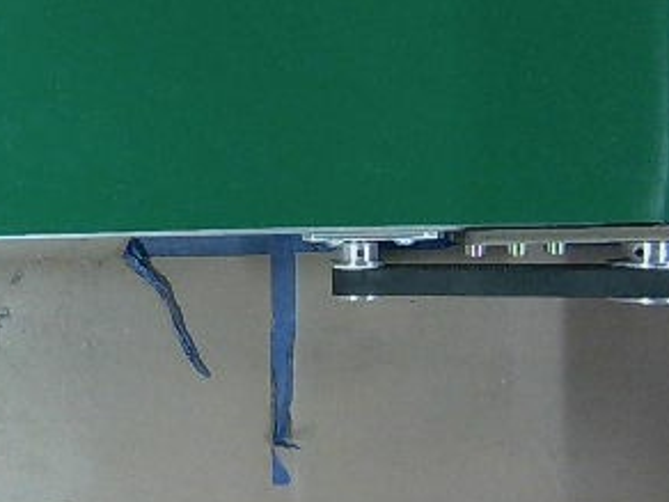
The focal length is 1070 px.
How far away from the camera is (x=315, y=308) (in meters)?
0.45

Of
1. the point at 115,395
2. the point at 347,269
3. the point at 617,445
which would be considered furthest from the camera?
the point at 617,445

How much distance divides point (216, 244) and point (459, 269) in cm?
10.5

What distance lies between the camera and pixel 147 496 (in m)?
0.44

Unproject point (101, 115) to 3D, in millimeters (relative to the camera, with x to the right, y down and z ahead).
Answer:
(-80, -47, 362)

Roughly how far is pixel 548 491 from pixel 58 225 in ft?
0.78

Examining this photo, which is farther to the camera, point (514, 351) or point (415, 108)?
point (514, 351)

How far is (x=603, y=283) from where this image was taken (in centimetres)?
38.7

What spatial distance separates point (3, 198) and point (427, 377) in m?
0.19

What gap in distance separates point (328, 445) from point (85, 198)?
15.8cm

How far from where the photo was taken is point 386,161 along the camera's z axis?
375 millimetres

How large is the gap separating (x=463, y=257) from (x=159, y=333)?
0.13 m

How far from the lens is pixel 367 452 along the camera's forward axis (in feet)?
1.49

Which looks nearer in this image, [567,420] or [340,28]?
[340,28]

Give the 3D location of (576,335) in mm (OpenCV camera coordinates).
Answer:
(99, 35, 461)

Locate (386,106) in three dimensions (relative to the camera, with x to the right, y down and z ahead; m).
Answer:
(0.017, -0.050, 0.374)

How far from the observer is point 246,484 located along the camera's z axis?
44.8cm

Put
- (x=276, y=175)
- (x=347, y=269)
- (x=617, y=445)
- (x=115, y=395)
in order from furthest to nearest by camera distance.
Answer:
(x=617, y=445), (x=115, y=395), (x=347, y=269), (x=276, y=175)

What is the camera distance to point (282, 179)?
0.37 m

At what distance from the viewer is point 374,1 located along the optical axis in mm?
372

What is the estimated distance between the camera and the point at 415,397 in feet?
1.49

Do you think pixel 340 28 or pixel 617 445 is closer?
pixel 340 28
